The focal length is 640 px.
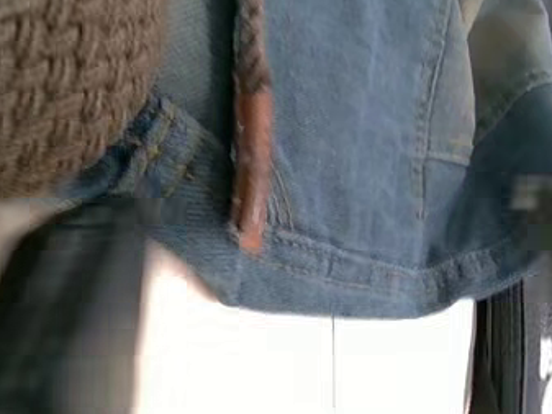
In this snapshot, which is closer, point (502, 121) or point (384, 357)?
point (384, 357)

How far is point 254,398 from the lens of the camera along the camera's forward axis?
172 millimetres

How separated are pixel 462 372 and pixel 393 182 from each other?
0.156 meters

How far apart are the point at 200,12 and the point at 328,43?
7.2 centimetres

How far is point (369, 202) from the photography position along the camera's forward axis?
0.213 metres

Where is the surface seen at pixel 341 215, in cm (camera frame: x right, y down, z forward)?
(2.0, 0.2, 19.7)

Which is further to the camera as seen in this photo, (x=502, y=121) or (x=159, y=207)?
(x=502, y=121)

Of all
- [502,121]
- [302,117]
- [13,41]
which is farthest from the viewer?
[502,121]

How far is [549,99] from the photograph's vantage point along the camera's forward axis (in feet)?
1.082

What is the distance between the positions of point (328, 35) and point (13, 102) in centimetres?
13.4

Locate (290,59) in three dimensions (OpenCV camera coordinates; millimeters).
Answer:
(4, -41, 177)

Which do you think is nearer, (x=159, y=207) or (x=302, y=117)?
(x=159, y=207)

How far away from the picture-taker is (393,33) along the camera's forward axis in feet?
0.788

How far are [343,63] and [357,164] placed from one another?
3.3 cm

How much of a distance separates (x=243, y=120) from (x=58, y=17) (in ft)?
0.192

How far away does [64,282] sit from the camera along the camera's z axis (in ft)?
0.229

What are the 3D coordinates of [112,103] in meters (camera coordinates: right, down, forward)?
(-0.023, -0.015, 0.090)

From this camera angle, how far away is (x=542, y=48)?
1.167 feet

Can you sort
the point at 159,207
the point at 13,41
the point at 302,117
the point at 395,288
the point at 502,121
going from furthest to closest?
the point at 502,121 → the point at 395,288 → the point at 302,117 → the point at 159,207 → the point at 13,41

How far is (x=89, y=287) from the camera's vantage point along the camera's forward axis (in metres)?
0.070

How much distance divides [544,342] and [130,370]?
328 millimetres

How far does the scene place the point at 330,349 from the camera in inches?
8.36

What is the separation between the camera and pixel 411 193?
24.9cm
